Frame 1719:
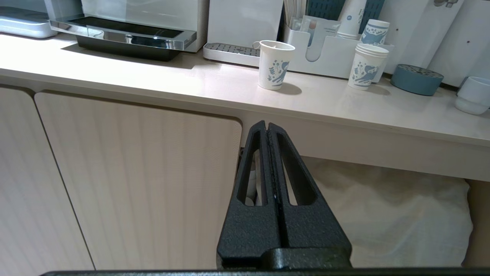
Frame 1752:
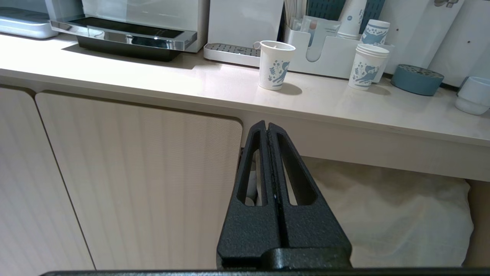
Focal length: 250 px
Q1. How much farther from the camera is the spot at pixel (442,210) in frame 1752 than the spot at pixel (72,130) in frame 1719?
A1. 25.7 cm.

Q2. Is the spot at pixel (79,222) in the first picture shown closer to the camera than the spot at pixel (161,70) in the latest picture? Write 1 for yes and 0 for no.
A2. 0

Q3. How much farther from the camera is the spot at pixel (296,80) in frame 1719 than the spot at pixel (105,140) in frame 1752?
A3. 10.6 cm.

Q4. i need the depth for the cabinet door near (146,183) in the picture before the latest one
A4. 59.3 cm.

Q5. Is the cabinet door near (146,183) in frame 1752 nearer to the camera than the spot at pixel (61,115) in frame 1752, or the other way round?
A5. The spot at pixel (61,115) in frame 1752.

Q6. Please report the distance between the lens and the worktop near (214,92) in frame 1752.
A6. 50.0 cm.

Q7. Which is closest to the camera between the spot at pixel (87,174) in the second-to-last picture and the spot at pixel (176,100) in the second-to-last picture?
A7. The spot at pixel (176,100) in the second-to-last picture.

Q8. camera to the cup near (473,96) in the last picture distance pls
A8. 59.5 cm.

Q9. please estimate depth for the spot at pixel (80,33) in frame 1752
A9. 55.9 cm.

